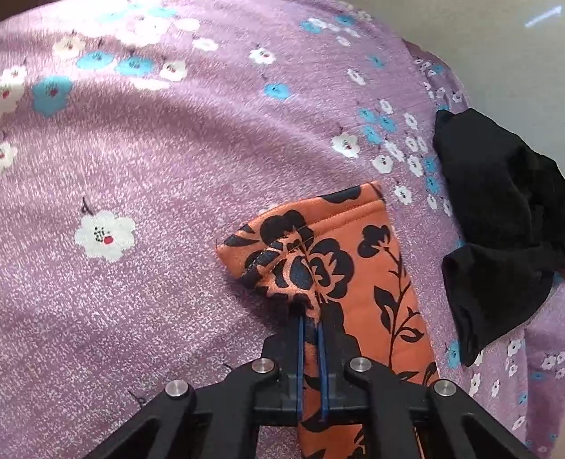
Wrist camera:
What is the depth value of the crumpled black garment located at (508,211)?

Approx. 18 cm

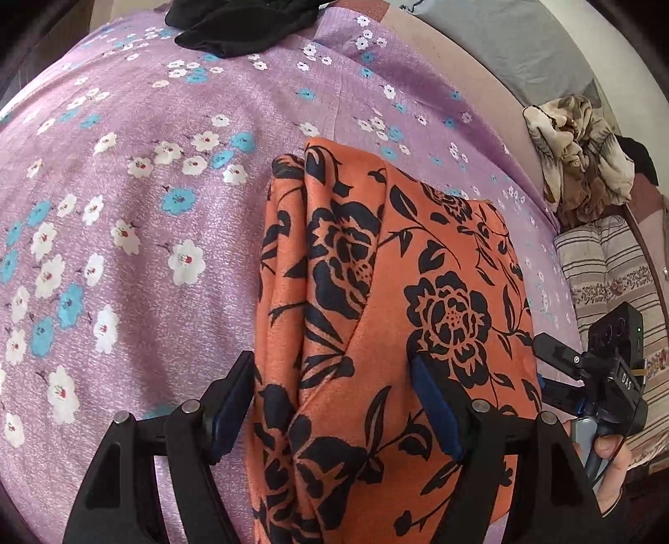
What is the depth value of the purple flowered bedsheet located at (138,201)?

Approx. 12 cm

